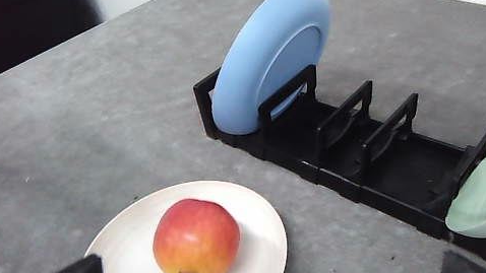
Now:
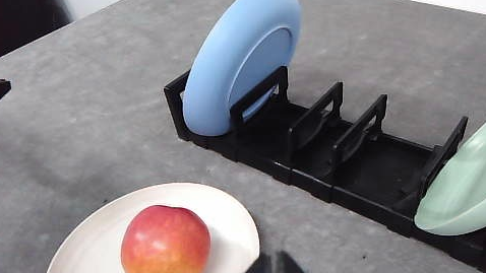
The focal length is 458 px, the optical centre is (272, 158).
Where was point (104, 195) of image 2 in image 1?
[134, 192]
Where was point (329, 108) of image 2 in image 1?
[358, 107]
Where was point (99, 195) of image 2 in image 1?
[129, 192]
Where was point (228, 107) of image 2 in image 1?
[256, 105]
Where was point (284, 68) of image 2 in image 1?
[312, 67]
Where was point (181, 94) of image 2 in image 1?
[210, 93]
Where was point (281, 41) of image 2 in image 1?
[310, 39]
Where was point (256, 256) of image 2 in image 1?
[284, 253]
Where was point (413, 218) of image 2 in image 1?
[444, 220]
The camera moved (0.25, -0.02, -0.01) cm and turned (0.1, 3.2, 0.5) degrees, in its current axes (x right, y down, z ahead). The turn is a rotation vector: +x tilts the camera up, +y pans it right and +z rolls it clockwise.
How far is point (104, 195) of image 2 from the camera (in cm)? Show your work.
Same point in image 1: (134, 192)
Lens distortion: small
Without the rotation = (134, 192) rotated by (-0.1, -3.2, -0.5) degrees = (106, 195)
Parallax in x = 106 - 104 = 2 px, too small to triangulate
Depth ≈ 53.8 cm
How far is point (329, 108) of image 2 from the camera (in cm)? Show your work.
Same point in image 1: (358, 107)
Lens distortion: small
Without the rotation = (358, 107) rotated by (-0.1, -3.2, -0.5) degrees = (331, 108)
Parallax in x = 331 - 329 = 2 px, too small to triangulate
Depth ≈ 59.7 cm
